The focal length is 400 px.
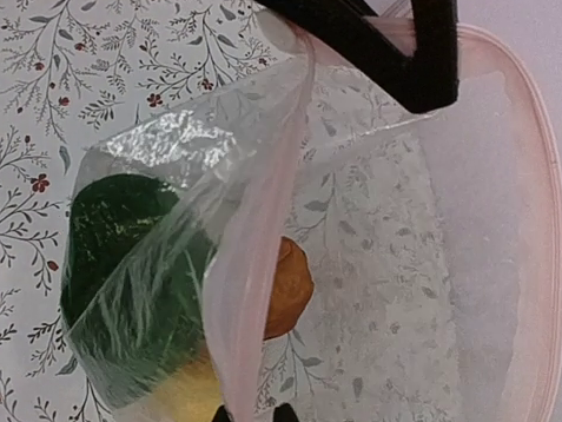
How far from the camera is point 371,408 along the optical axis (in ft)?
1.458

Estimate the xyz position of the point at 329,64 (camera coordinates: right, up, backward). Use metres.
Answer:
(0.014, 0.042, -0.109)

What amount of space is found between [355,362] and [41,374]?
343 millimetres

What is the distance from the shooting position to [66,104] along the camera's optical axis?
0.374 m

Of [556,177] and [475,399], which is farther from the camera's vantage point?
[475,399]

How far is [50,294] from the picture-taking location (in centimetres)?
31.1

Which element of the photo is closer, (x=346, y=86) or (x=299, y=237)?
(x=299, y=237)

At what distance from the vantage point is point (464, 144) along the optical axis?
1.961 feet

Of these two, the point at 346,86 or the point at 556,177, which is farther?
the point at 346,86

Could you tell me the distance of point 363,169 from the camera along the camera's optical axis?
569mm

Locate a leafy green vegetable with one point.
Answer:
(120, 251)

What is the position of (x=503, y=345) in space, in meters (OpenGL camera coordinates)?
(0.329, -0.195, -0.505)

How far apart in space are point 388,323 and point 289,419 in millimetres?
451

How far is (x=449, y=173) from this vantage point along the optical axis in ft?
2.040

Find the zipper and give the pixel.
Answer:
[255, 275]

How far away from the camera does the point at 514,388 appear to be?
476mm

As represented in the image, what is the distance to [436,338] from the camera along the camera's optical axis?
54.0 centimetres

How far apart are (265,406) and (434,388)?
10.70 inches

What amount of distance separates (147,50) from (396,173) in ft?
1.319
